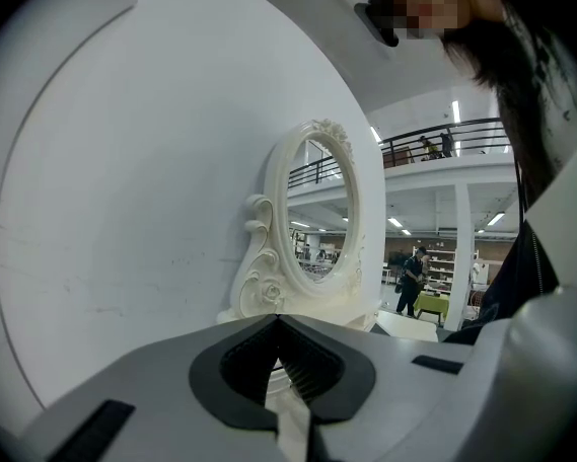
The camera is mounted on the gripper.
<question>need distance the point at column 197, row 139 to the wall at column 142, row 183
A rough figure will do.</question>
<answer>17 cm</answer>
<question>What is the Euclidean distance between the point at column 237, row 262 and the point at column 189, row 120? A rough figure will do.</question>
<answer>39 cm</answer>
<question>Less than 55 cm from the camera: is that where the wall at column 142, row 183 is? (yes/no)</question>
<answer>yes</answer>
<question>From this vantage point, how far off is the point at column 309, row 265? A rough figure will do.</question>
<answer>54 cm</answer>
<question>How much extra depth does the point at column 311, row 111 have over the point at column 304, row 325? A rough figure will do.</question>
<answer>49 cm</answer>
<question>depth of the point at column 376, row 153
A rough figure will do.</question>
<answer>110 cm</answer>
